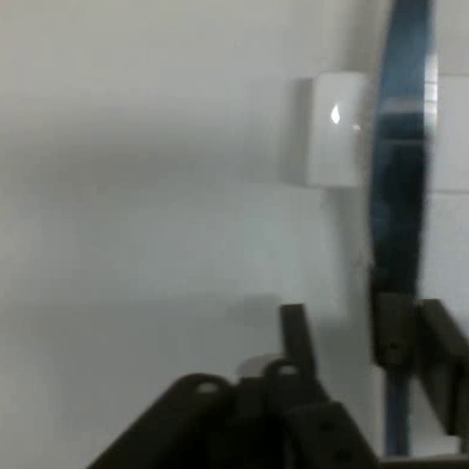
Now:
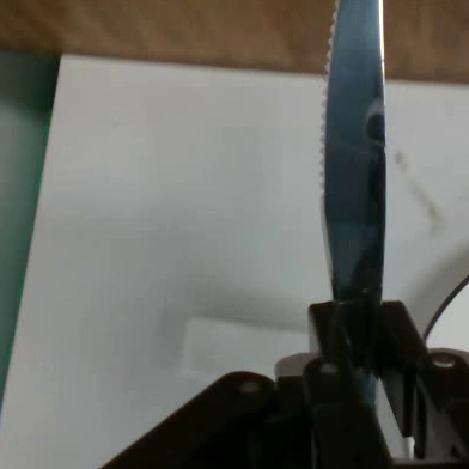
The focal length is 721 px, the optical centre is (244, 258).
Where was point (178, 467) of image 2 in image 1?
on the gripper
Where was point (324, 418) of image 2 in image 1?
on the gripper
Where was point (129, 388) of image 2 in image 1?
[198, 246]
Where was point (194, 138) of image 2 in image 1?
out of view
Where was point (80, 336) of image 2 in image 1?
[102, 168]
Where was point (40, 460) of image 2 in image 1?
[58, 379]
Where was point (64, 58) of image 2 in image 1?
out of view
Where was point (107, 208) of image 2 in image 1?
out of view
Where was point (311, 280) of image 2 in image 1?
out of view
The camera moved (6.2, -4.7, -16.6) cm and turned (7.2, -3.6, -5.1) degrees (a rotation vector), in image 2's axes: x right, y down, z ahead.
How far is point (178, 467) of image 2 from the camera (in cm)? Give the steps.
Match in image 1: it moves with the camera, so can't triangulate
Depth by eye ≈ 11.7 cm
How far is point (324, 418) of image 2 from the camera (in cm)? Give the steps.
Match in image 1: it moves with the camera, so can't triangulate
Depth by eye ≈ 12.1 cm
